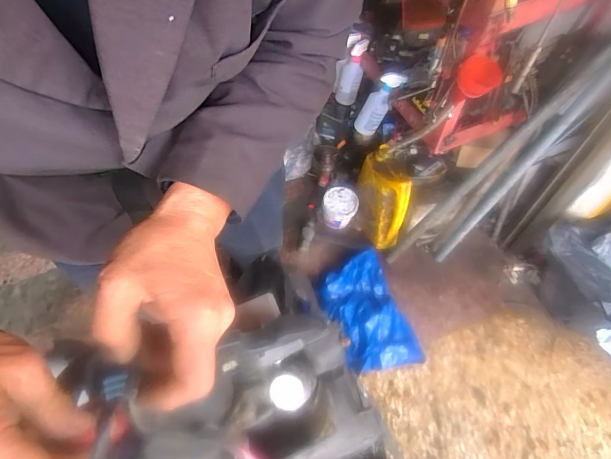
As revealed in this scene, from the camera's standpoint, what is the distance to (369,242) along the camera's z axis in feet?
4.31

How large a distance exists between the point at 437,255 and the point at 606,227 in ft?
1.48

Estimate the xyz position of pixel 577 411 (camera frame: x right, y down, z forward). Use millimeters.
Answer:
(732, 488, 1068)

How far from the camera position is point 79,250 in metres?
0.49

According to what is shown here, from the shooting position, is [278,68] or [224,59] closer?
[224,59]

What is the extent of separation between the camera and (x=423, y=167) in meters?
1.25

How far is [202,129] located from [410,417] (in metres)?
1.01

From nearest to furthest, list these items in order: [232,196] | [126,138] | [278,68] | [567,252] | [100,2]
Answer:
[100,2]
[126,138]
[232,196]
[278,68]
[567,252]

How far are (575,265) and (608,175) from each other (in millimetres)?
249

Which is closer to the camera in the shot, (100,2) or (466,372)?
(100,2)

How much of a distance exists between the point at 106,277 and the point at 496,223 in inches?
51.46

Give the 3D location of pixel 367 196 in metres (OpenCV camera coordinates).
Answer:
(0.203, -0.113, 1.256)

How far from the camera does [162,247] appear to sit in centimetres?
22.9

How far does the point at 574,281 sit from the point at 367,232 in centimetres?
59.6

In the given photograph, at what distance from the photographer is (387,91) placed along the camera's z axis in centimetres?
111.4

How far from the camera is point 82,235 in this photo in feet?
1.56

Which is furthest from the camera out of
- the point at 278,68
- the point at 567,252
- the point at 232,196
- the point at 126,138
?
the point at 567,252

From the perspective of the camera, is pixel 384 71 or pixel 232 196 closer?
pixel 232 196

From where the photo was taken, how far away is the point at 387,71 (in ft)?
3.62

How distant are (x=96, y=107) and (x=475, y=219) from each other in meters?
1.12

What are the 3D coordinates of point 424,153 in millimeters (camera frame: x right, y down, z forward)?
(387, -253, 1236)

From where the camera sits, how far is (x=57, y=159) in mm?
233

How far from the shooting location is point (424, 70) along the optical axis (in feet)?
3.72
